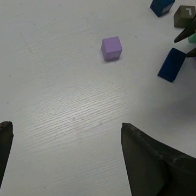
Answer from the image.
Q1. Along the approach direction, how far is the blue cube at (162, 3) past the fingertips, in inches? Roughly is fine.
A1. 13 inches

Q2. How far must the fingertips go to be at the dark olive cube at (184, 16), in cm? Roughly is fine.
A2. 37 centimetres

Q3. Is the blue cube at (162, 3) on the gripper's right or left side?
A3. right

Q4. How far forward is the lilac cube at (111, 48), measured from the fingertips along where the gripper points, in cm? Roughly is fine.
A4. 24 centimetres

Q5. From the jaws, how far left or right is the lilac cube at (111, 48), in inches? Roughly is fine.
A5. right: 3 inches

